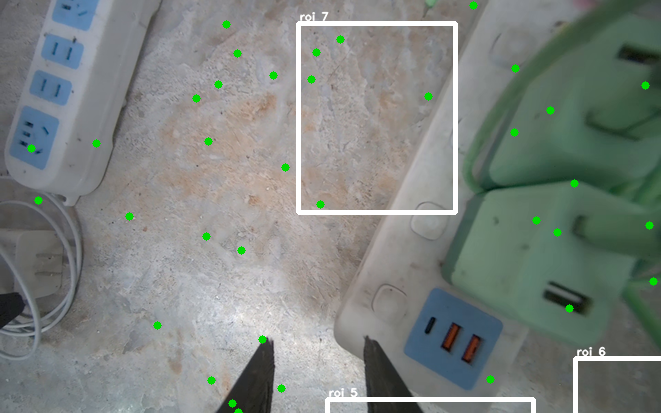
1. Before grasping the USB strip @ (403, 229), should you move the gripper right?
Yep
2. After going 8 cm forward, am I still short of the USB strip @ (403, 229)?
Nope
